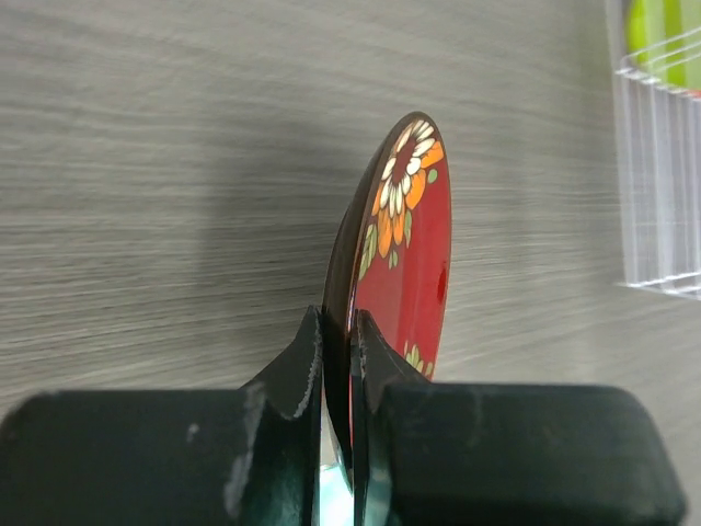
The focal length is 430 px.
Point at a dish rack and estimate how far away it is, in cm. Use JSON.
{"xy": [658, 114], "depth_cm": 46.5}
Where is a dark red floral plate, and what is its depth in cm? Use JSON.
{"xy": [390, 256], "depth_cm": 18.9}
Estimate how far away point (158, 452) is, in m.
0.031
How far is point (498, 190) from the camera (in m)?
0.320
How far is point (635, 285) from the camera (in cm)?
42.0
